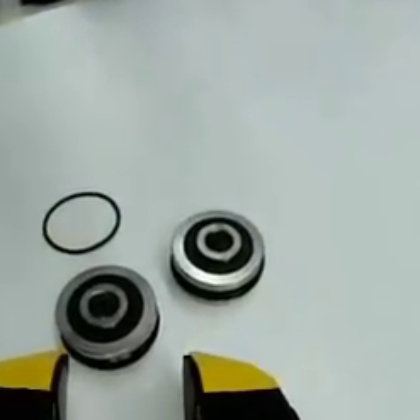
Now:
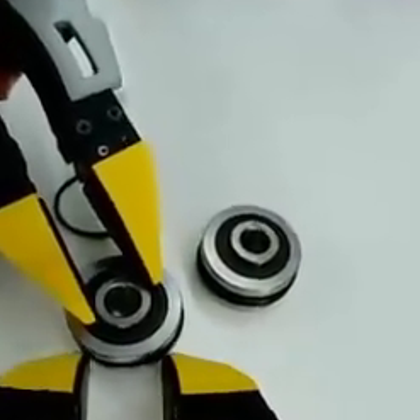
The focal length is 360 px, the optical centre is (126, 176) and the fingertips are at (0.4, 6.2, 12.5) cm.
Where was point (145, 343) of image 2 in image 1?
[125, 340]
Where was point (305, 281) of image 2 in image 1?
[272, 273]
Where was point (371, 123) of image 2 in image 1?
[336, 115]
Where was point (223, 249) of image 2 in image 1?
[191, 251]
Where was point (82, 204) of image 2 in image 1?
[69, 224]
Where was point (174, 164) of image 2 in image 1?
[147, 177]
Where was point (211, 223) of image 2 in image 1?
[180, 228]
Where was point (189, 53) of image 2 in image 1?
[158, 69]
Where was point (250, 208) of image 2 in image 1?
[215, 212]
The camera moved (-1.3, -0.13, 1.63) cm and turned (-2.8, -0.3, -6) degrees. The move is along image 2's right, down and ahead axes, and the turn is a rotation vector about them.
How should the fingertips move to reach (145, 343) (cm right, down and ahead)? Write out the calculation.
In image 1: (125, 340)
Lens distortion: too large to triangulate
Estimated depth ≈ 11.2 cm
Right of the camera ≈ 0.6 cm
Down from the camera ≈ 5.6 cm
From the fingertips = (right, down, depth) - fingertips = (0.6, 5.6, 11.2) - (0.4, 6.2, 12.5) = (0.2, -0.6, -1.3) cm
Between the fingers? yes
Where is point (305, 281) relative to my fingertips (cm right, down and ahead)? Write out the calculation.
In image 1: (272, 273)
Lens distortion: too large to triangulate
Estimated depth ≈ 14.1 cm
Right of the camera ≈ 7.9 cm
Down from the camera ≈ 4.6 cm
From the fingertips = (right, down, depth) - fingertips = (7.9, 4.6, 14.1) - (0.4, 6.2, 12.5) = (7.5, -1.6, 1.6) cm
Between the fingers? no
